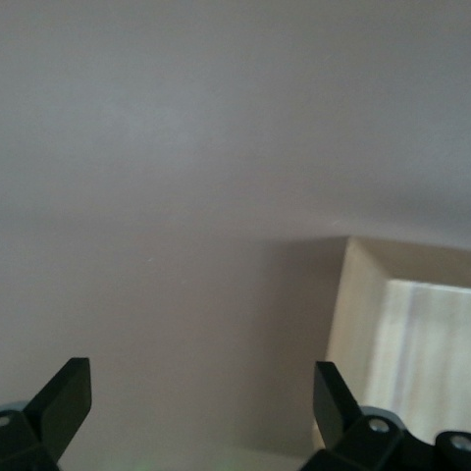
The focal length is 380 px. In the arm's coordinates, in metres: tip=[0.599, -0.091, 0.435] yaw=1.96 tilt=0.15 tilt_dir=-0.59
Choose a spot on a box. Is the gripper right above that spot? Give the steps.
Box: pixel (440, 343)
Going straight down, the gripper lands at: (256, 230)
Offset right in the picture: about 0.197 m
Offset up in the picture: about -0.085 m
Picture right, in the arm's axes = (cos(yaw), sin(yaw)) = (cos(1.96), sin(1.96)) = (-0.379, 0.925)
Picture up, in the arm's axes = (-sin(yaw), cos(yaw)) = (-0.925, -0.379)
Move = offset right * picture right + offset up * picture up = 0.197 * (-0.379, 0.925) + (-0.085) * (-0.925, -0.379) = (0.004, 0.214) m
New position = tip + move = (0.599, -0.091) + (0.004, 0.214) = (0.603, 0.123) m
Length of the move = sqrt(0.004^2 + 0.214^2) = 0.214 m
Lined up (within 0.02 m)? 0.214 >= 0.02, so no
